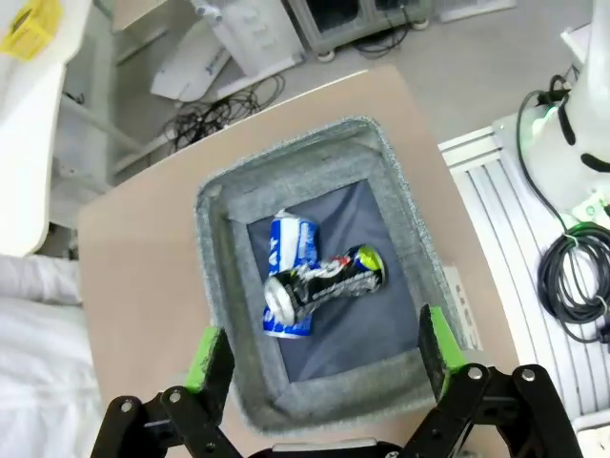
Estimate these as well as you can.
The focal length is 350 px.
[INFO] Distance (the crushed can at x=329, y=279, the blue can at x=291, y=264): 4.5 centimeters.
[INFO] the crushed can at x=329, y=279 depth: 32.8 centimeters.
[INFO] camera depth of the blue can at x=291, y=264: 35.1 centimeters.
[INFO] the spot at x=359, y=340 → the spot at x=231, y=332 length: 13.7 centimeters.
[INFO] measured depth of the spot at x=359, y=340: 36.0 centimeters.
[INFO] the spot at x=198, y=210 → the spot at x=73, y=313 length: 35.0 centimeters.
